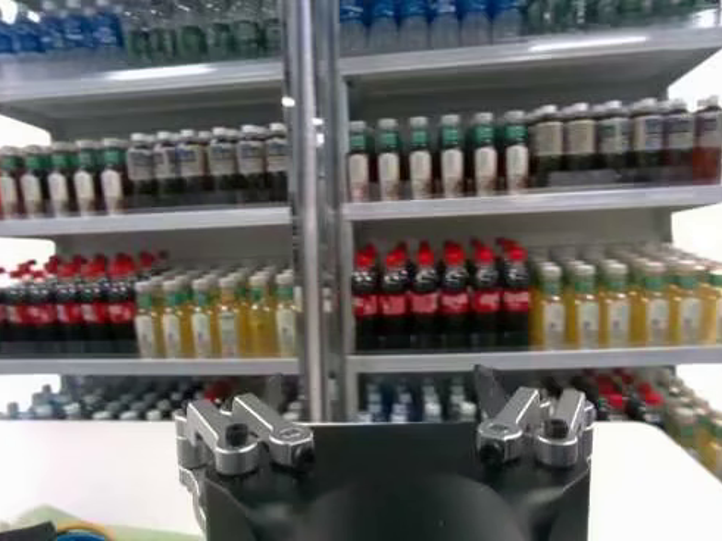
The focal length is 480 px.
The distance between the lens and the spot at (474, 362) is 109.0 centimetres.
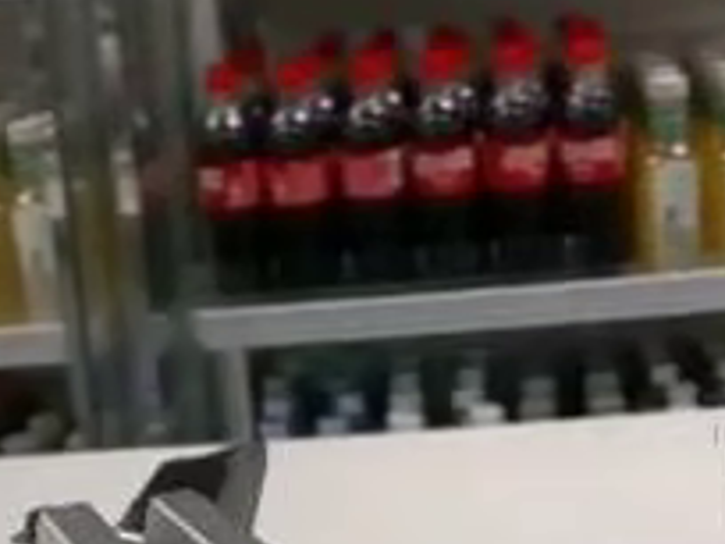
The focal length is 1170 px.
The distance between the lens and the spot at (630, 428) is 60.7 centimetres.
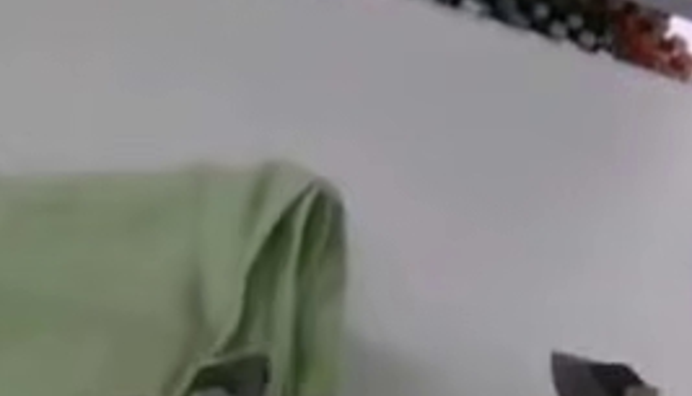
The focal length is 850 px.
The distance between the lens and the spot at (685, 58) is 150.3 centimetres.
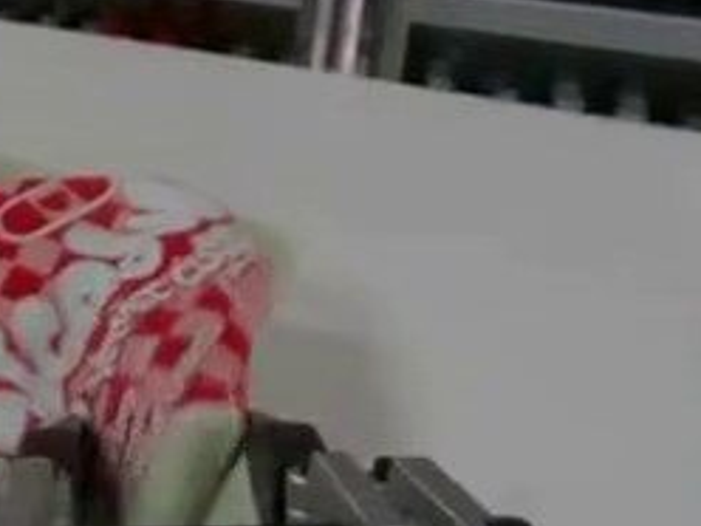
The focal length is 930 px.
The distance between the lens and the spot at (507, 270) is 38.5 centimetres.
